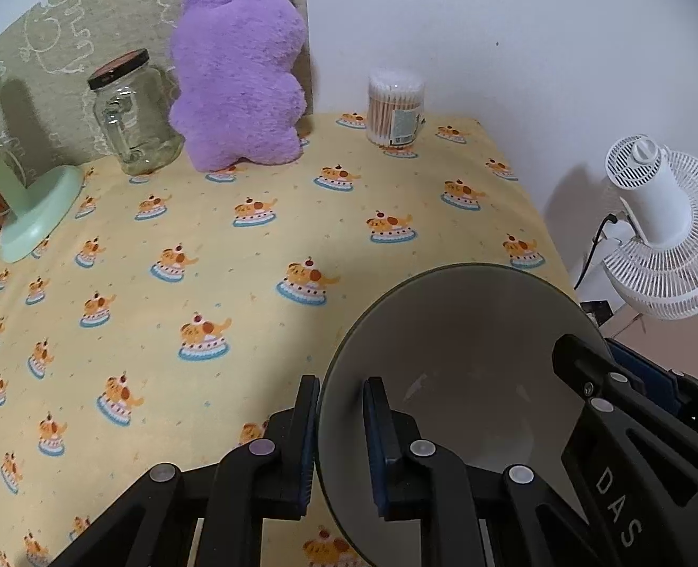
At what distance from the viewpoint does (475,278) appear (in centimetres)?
12.9

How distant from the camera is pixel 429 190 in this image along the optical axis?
0.28 meters

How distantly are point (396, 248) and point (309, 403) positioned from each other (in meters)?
0.17

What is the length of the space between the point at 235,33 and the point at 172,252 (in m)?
0.20

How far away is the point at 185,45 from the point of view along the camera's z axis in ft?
0.70

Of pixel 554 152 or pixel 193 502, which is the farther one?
pixel 554 152

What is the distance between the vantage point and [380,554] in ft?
0.26

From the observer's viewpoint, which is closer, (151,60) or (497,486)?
(497,486)

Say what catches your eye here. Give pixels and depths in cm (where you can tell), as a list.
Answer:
- purple plush toy [238,95]: 23.6 cm
- yellow tablecloth [230,302]: 22.1 cm
- bowl [468,349]: 14.0 cm
- glass jar [137,116]

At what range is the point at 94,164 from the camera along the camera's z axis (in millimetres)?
335

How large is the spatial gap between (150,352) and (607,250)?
0.59 m

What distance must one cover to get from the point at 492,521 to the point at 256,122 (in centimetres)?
30.6

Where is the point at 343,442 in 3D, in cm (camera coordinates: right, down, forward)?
(-0.1, 5.3, 10.0)

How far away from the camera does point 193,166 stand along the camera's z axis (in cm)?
31.1

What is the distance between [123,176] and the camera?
1.023 feet

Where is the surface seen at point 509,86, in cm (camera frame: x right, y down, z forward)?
(21.6, -26.8, 34.0)

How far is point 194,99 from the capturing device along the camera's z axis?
0.24 metres

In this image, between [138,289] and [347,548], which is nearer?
[347,548]
